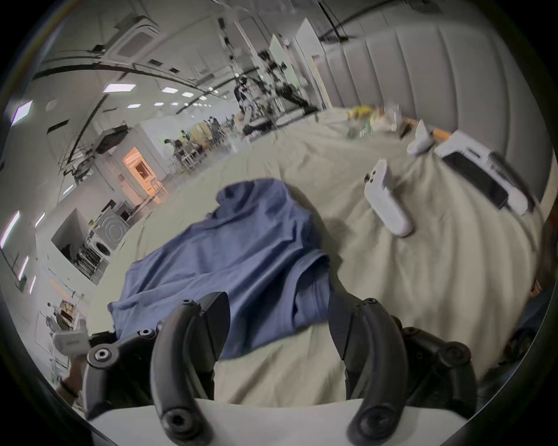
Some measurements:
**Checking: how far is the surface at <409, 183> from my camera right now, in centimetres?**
Close to 21.9 centimetres.

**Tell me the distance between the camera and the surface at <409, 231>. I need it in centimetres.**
That's 16.7 centimetres.

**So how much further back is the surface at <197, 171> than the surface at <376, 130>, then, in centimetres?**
Roughly 365.5 centimetres.

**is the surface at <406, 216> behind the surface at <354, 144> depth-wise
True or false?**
false

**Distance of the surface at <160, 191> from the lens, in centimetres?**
About 491.8 centimetres.

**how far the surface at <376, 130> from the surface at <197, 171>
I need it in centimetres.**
~460.1 centimetres

